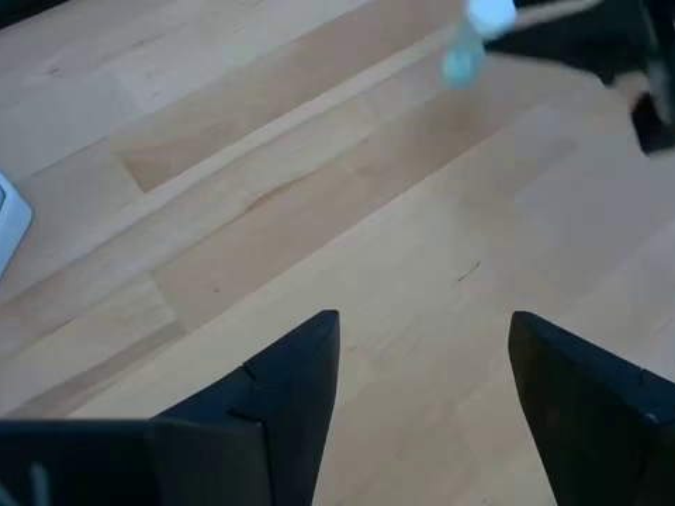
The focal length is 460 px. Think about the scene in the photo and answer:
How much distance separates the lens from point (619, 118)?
358 mm

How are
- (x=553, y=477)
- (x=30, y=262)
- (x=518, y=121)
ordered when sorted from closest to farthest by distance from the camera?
(x=553, y=477) < (x=30, y=262) < (x=518, y=121)

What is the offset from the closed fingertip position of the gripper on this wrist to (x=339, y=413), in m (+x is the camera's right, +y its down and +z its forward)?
(-0.019, 0.085, 0.190)

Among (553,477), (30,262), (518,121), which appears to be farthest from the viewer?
(518,121)

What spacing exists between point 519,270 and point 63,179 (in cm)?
31.8

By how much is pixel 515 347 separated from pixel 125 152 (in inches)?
11.77

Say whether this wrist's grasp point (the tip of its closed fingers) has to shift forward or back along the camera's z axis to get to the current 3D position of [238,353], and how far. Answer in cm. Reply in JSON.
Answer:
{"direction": "forward", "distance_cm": 19.3}

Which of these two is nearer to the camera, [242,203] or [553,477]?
[553,477]

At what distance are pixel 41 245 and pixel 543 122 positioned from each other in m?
0.368

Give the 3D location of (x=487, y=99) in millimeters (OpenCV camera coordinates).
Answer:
(119, -122, 351)

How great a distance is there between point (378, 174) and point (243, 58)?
130mm

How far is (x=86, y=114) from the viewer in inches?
12.71

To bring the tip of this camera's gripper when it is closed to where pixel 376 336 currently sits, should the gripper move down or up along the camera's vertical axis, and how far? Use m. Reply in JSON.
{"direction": "down", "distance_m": 0.037}

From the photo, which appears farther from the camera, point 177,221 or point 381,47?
point 381,47

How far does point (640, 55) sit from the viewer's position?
221mm

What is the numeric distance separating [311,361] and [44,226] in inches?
11.52

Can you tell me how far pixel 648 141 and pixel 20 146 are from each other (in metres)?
0.390

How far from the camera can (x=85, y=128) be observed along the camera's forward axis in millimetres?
321

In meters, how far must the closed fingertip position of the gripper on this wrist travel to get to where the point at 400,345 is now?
0.207

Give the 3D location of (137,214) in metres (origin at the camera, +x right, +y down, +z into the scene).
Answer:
(-0.130, -0.025, 0.313)

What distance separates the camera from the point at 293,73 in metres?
0.341

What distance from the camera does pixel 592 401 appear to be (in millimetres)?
67

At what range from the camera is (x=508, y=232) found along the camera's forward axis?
331 millimetres

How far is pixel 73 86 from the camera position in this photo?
32.6cm

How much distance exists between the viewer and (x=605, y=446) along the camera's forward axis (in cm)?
6.4

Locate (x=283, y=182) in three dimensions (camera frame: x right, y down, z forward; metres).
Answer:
(-0.037, -0.050, 0.325)

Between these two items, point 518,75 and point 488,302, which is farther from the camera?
point 518,75
